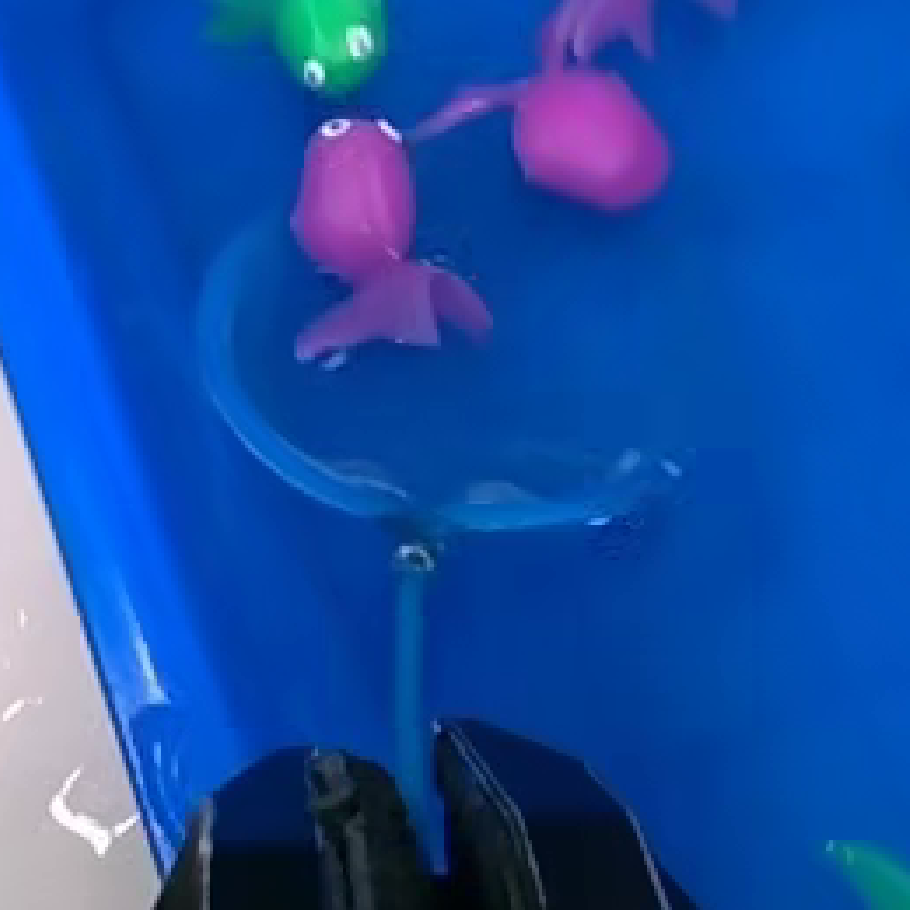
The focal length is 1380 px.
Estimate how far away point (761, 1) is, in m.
0.187
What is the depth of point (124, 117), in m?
0.209
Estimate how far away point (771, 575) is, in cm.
16.3
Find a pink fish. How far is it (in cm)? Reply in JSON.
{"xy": [369, 215], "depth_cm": 18.1}
